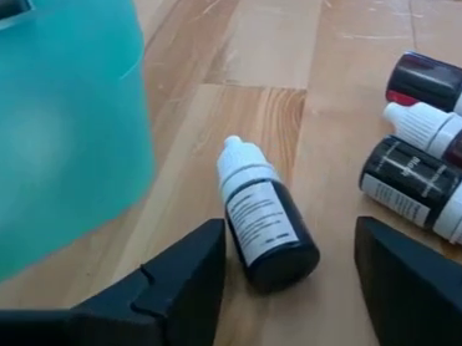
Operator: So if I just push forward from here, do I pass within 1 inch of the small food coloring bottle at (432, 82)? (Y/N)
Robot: N
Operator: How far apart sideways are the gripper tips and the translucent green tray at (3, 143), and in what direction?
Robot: 6.5 centimetres left to line up with the translucent green tray at (3, 143).
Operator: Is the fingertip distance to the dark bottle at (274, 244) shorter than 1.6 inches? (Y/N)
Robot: Y
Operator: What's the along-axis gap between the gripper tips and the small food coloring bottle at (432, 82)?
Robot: Still 3.8 centimetres.
